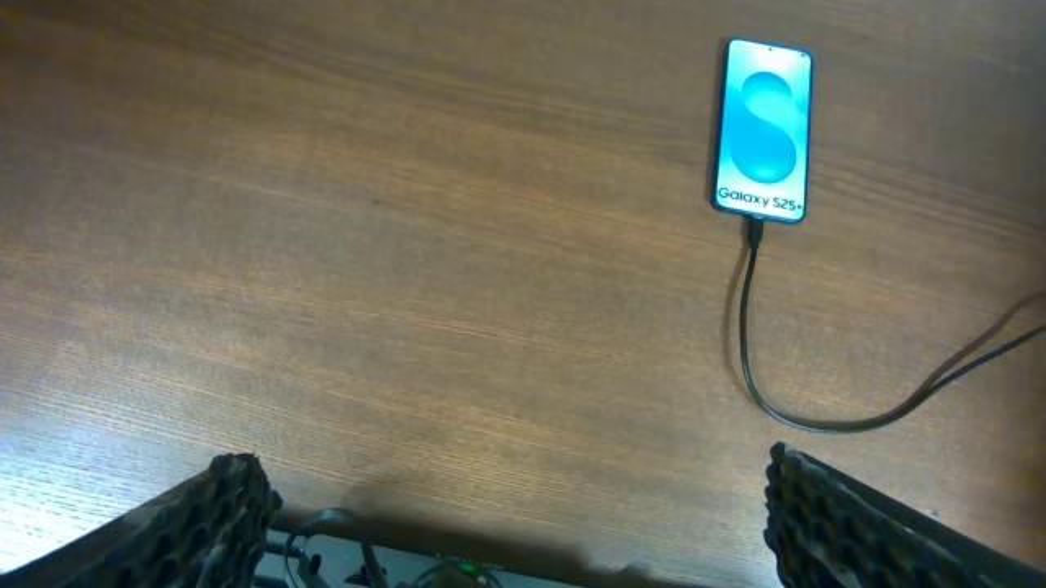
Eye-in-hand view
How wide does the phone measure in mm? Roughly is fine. 75 millimetres
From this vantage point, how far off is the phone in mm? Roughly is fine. 440 millimetres
